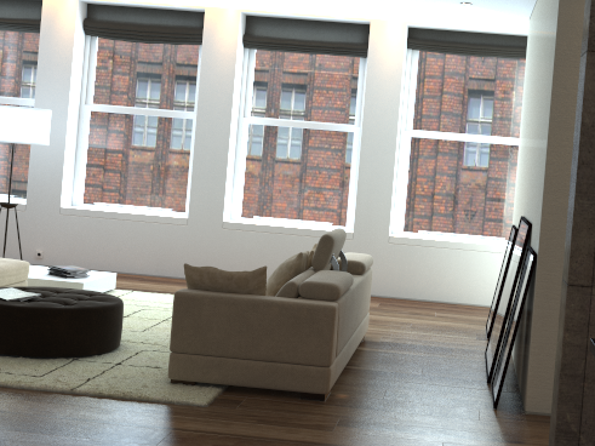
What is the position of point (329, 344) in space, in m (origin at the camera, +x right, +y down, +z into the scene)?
(0.19, 0.74, 6.57)

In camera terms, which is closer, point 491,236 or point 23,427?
point 23,427

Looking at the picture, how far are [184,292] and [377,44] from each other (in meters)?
5.68

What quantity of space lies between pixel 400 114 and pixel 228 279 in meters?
5.52

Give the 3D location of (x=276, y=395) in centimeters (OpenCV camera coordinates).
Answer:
(-12, 105, 669)

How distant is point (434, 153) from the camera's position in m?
11.9

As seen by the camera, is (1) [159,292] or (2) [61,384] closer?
(2) [61,384]

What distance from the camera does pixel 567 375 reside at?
4.56 m

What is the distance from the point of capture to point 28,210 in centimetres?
1234

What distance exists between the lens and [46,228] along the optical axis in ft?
40.4

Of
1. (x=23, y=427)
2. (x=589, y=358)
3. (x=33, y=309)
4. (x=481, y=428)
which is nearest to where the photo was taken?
(x=589, y=358)

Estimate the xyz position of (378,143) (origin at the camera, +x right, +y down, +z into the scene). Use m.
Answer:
(0.89, -0.87, 11.68)

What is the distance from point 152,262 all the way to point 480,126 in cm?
395

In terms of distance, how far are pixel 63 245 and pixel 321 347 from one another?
636 centimetres

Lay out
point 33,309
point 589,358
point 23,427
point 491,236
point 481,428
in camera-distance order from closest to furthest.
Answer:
point 589,358
point 23,427
point 481,428
point 33,309
point 491,236

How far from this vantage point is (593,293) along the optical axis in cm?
453

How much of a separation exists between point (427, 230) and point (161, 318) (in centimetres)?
384

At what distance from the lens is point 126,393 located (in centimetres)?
640

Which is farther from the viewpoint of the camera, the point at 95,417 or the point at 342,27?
the point at 342,27

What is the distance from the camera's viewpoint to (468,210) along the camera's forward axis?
11887mm

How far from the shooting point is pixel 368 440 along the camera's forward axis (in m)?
5.78

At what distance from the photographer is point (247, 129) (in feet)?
40.2

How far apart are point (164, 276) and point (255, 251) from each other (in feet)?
3.48
